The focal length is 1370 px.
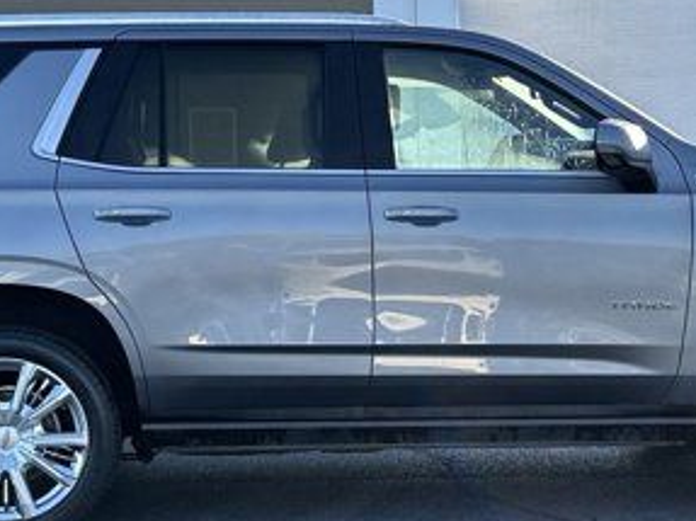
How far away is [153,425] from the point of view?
18.7 feet

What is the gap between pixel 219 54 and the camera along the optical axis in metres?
5.84

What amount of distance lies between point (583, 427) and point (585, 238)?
31.5 inches

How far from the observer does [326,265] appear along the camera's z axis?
557 centimetres

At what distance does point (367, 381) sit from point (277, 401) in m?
0.38

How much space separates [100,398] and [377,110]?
1.65m

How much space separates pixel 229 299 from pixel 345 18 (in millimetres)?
1353

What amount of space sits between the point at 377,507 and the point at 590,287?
1.47 m

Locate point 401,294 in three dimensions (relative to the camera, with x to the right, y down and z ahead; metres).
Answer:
(0.22, 0.14, 5.60)

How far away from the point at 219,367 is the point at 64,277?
0.72 meters

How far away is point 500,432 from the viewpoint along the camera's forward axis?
18.7 feet

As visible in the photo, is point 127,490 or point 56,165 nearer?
point 56,165

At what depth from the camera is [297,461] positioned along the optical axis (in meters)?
7.29

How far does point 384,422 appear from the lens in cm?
567

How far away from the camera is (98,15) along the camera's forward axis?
6.03 meters

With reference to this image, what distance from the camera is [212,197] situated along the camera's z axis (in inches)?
220

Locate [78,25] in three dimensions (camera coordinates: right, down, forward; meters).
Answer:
(-1.13, -0.99, 5.85)

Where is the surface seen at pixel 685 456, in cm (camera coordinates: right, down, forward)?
(179, 104, 720)

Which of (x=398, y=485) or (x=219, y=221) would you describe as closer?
(x=219, y=221)

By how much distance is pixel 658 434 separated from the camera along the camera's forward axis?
5.81 meters
